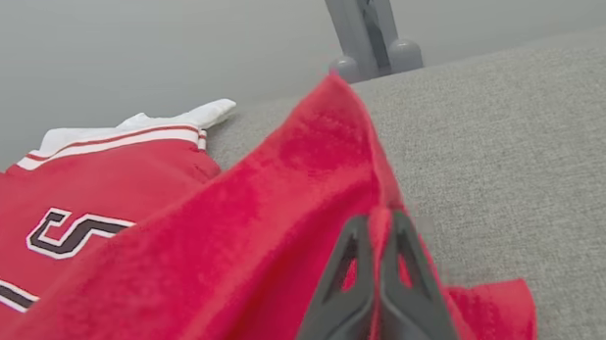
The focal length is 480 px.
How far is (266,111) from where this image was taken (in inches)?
12.59

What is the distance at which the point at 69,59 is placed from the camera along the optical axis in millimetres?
601

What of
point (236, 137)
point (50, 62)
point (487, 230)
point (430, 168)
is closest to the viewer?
point (487, 230)

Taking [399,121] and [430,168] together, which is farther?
[399,121]

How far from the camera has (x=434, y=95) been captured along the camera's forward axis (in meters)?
0.264

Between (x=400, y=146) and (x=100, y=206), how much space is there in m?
0.141

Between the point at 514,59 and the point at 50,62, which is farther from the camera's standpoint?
the point at 50,62

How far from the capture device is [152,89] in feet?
2.028

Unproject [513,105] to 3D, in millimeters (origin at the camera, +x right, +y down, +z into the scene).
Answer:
(105, -33, 231)

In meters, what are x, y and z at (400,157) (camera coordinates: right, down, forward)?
(0.047, -0.006, 0.227)

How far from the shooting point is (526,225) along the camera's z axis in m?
0.170

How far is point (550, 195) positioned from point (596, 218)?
0.066 ft

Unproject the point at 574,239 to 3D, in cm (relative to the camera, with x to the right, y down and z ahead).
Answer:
(9.5, 2.5, 15.8)

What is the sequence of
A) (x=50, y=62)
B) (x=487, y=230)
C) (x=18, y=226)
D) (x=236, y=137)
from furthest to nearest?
1. (x=50, y=62)
2. (x=236, y=137)
3. (x=18, y=226)
4. (x=487, y=230)

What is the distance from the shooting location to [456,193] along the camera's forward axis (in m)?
0.195

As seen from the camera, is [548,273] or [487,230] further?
[487,230]

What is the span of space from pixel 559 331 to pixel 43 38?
2.009ft

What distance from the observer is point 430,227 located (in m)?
0.185

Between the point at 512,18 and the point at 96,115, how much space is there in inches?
20.33

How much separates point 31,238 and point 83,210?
28mm

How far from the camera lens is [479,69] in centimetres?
27.5

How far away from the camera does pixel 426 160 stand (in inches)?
8.61

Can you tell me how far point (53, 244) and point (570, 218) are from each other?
0.214m
